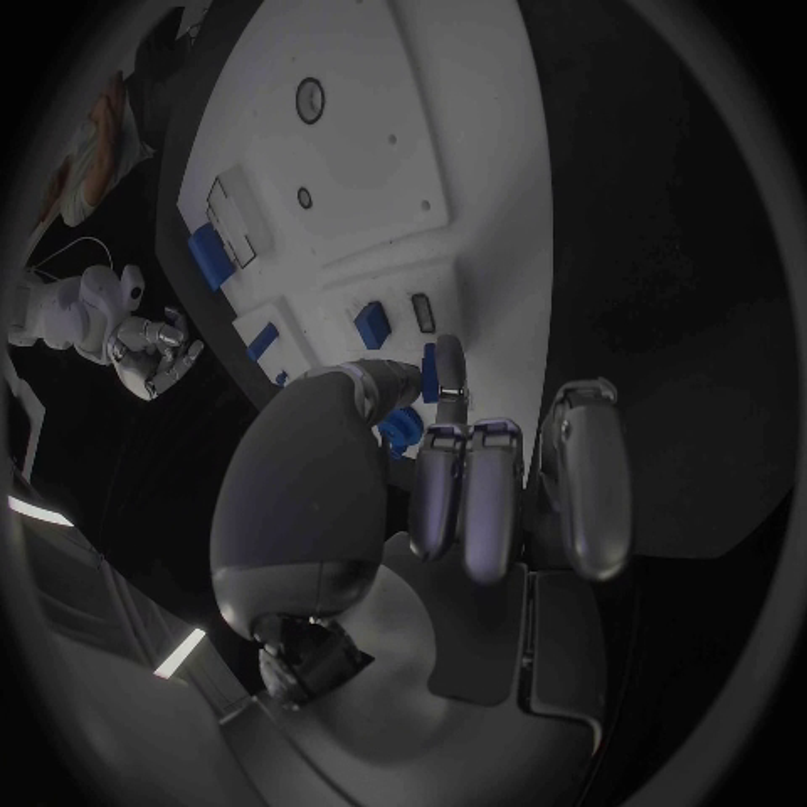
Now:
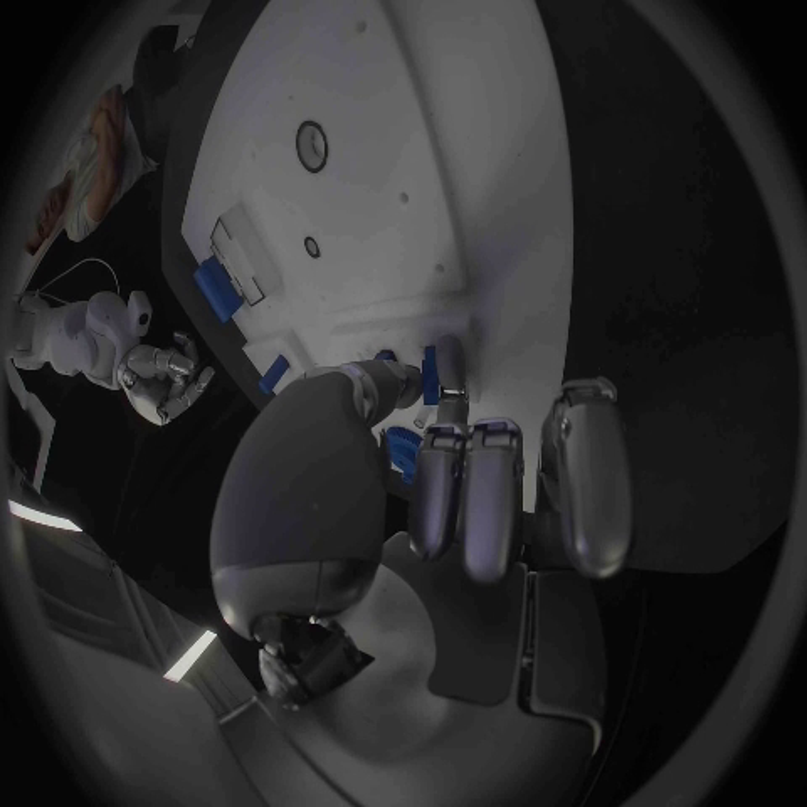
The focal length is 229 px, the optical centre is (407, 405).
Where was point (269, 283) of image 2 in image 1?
[261, 243]
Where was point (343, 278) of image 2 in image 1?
[334, 227]
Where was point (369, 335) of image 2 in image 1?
[357, 286]
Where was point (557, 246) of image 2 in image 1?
[538, 181]
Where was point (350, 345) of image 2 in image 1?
[338, 300]
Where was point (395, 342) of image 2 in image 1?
[383, 291]
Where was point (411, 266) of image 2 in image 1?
[398, 206]
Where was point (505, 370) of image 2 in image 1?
[493, 317]
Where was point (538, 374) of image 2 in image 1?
[527, 319]
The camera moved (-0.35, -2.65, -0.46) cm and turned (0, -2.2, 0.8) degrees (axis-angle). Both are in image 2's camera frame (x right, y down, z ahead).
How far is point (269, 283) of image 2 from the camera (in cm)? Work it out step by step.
In image 1: (261, 243)
Lens distortion: too large to triangulate
Depth by eye ≈ 15.9 cm
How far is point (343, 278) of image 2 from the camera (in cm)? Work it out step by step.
In image 1: (334, 227)
Lens distortion: too large to triangulate
Depth by eye ≈ 12.9 cm
